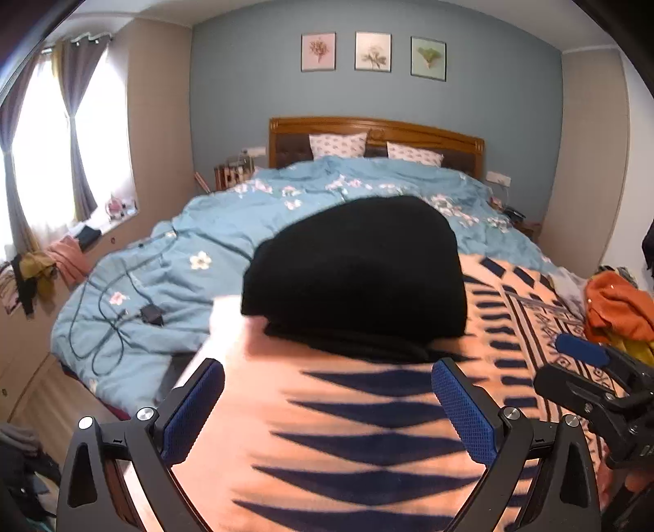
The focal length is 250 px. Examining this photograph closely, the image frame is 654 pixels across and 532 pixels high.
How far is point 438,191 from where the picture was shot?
1.243 metres

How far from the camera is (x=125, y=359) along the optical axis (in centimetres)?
36.7

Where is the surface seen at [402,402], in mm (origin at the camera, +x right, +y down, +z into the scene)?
(69, 108, 209)

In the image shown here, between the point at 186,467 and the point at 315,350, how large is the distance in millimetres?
180

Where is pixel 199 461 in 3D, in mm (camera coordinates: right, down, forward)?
(-107, 146, 152)

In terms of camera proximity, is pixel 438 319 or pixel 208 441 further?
pixel 438 319

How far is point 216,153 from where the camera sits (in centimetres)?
202.7

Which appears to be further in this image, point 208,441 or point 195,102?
point 195,102

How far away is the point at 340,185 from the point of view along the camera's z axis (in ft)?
3.600

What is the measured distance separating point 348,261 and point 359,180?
106.2 centimetres

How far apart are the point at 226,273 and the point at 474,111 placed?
2097 mm

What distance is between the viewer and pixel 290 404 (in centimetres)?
21.0

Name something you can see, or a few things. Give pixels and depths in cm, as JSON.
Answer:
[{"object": "bed", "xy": [375, 127], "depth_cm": 160.2}, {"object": "folded black garment", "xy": [355, 273], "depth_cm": 23.7}]

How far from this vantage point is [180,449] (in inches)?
2.41

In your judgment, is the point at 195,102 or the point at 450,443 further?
the point at 195,102

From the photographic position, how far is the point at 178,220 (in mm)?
785

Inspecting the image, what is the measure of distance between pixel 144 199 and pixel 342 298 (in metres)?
2.413

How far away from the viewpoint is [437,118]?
4.936ft
